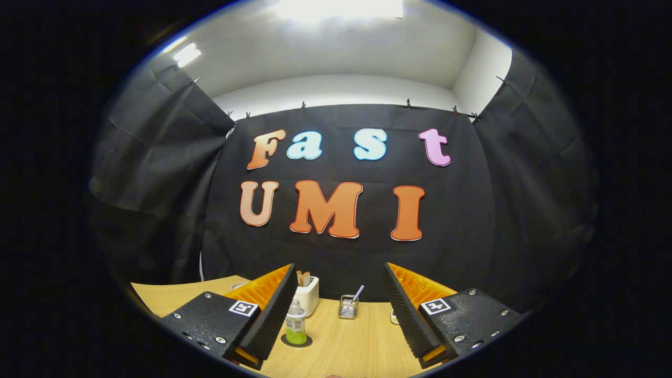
Input: The spot at (401,196): how much farther than the white holder near (308,295)?
Output: 9.8 in.
Input: The spot at (242,234): how much farther than the spot at (363,262)?
Output: 5.6 in.
Input: The spot at (471,175): how much farther than the spot at (480,251)?
Output: 4.7 in.
